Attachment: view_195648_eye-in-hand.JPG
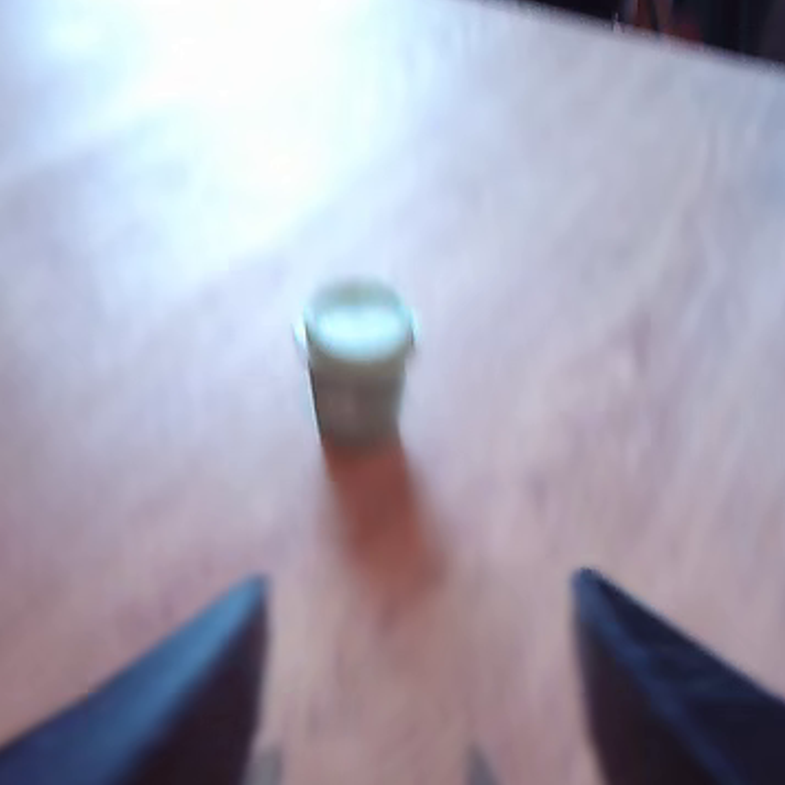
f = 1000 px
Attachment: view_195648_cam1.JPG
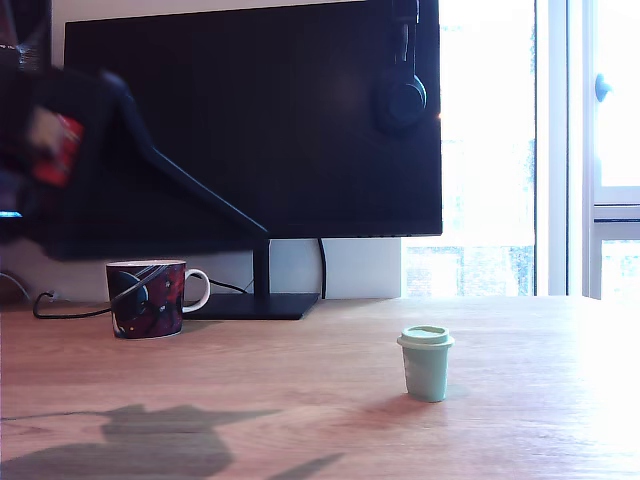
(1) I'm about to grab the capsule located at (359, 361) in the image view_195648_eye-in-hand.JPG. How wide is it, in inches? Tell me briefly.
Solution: Probably around 1.1 in.
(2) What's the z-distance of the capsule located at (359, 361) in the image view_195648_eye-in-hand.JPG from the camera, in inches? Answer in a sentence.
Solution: The camera is 11.2 in from the capsule located at (359, 361) in the image view_195648_eye-in-hand.JPG.
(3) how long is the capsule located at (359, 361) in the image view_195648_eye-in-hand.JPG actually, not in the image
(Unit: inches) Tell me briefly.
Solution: Around 2.1 in long.
